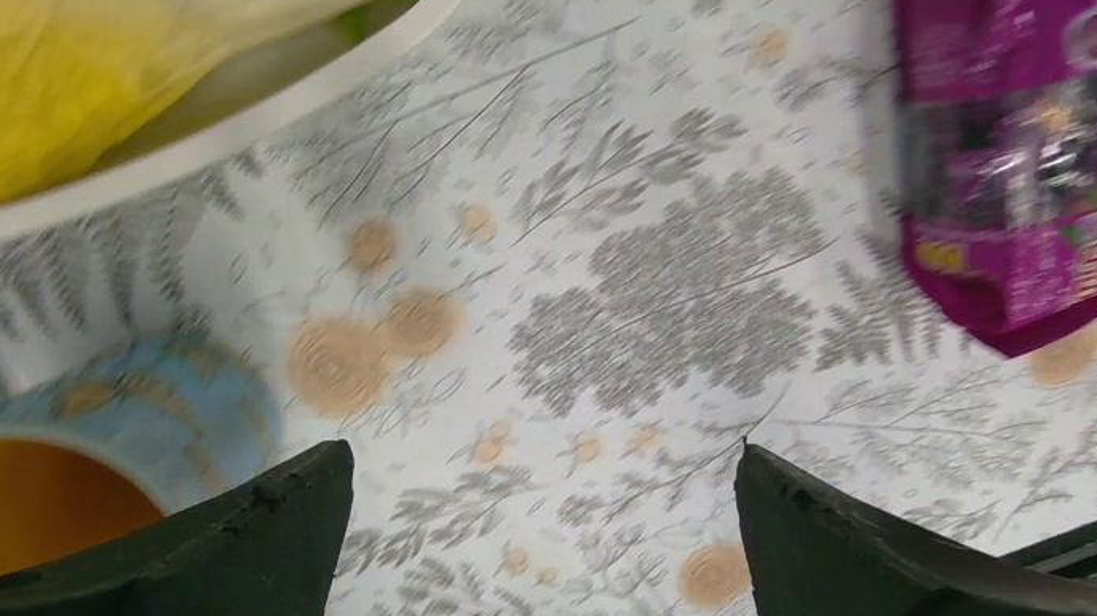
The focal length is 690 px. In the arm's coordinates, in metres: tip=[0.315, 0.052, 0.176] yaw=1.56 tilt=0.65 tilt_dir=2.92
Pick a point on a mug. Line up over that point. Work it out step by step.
Mug: pixel (149, 430)
Going straight down, the gripper lands at: (487, 327)
Offset right in the image ~ -0.108 m
Offset up in the image ~ -0.012 m
Image right, in the arm's axes = (cos(yaw), sin(yaw)) = (cos(1.56), sin(1.56)) = (0.011, 1.000)
Image up, in the arm's axes = (-sin(yaw), cos(yaw)) = (-1.000, 0.011)
Move = offset right * image right + offset up * image up = -0.108 * (0.011, 1.000) + (-0.012) * (-1.000, 0.011) = (0.011, -0.108) m
Target = tip + move = (0.315, 0.052) + (0.011, -0.108) = (0.326, -0.056) m
Length of the move = sqrt(0.011**2 + (-0.108)**2) = 0.109 m
Already lined up (within 0.02 m)? 0.109 >= 0.02, so no
